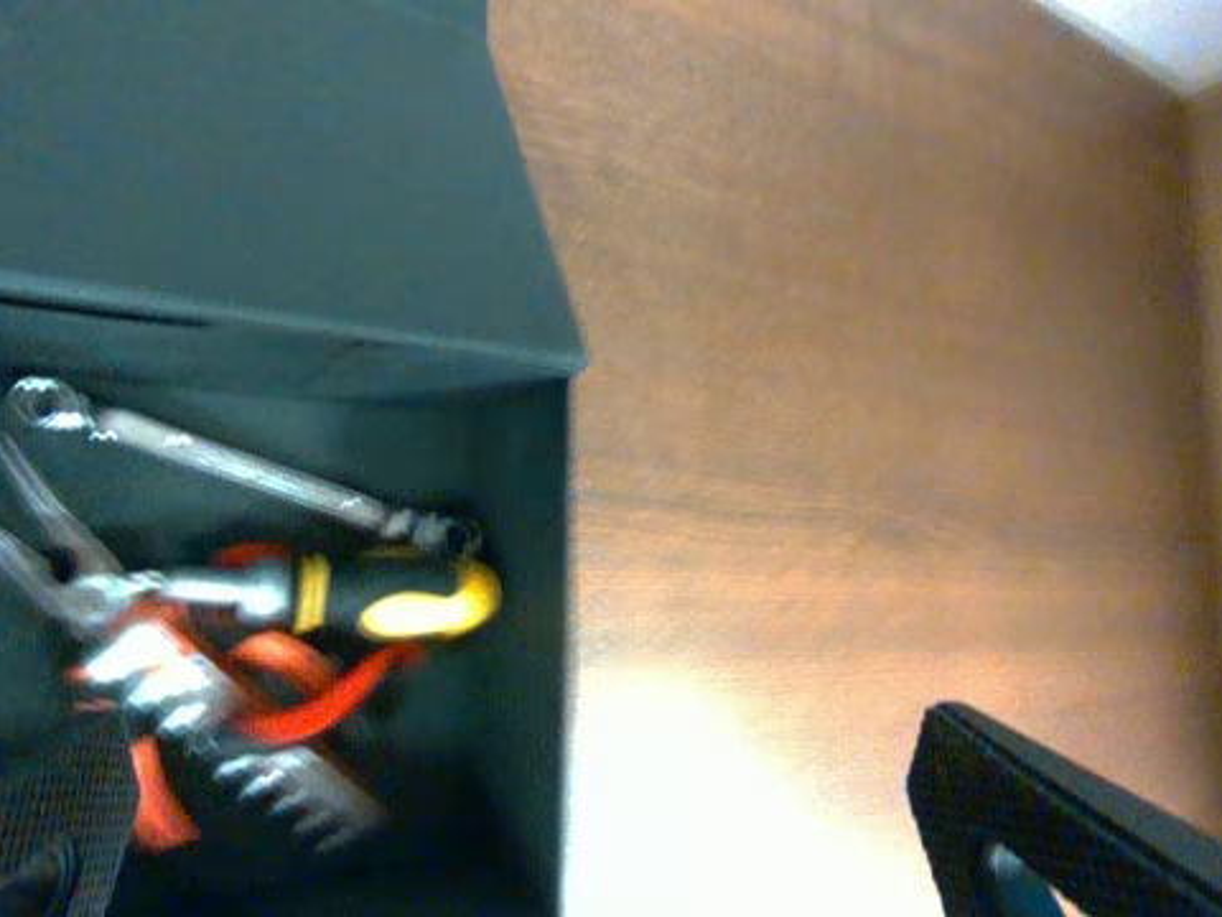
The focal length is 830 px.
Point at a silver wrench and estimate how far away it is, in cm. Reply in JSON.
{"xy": [49, 403], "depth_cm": 26.7}
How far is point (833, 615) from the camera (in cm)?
44.7
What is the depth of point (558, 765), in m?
0.270
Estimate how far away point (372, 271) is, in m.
0.254
